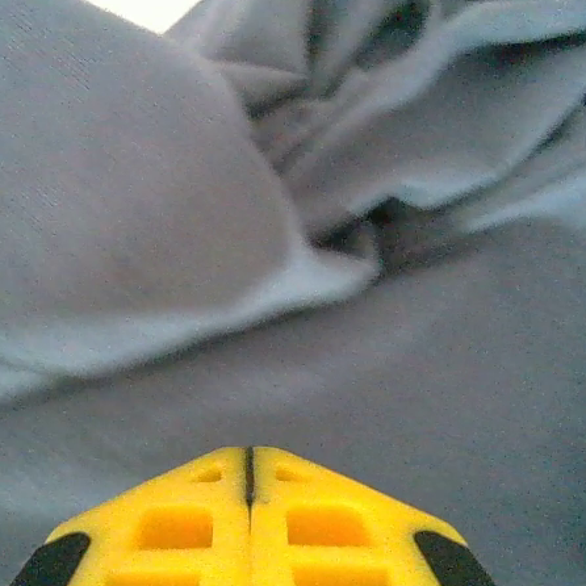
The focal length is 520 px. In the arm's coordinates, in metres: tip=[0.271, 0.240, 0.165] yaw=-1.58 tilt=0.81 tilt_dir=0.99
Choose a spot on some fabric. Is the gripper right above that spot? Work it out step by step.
Fabric: at (471, 250)
Going straight down, the gripper lands at: (411, 393)
Offset right in the picture ≈ 0.005 m
Offset up in the picture ≈ 0.039 m
Picture right, in the arm's axes = (cos(yaw), sin(yaw)) = (cos(-1.58), sin(-1.58)) = (-0.009, -1.000)
Picture up, in the arm's axes = (-sin(yaw), cos(yaw)) = (1.000, -0.009)
Move = offset right × picture right + offset up × picture up = 0.005 × (-0.009, -1.000) + 0.039 × (1.000, -0.009) = (0.039, -0.005) m
Goal = tip + move = (0.271, 0.240) + (0.039, -0.005) = (0.310, 0.235) m
Length of the move = √(0.039² + (-0.005)²) = 0.039 m
Lined up (within 0.02 m)? 0.039 ≥ 0.02, so no
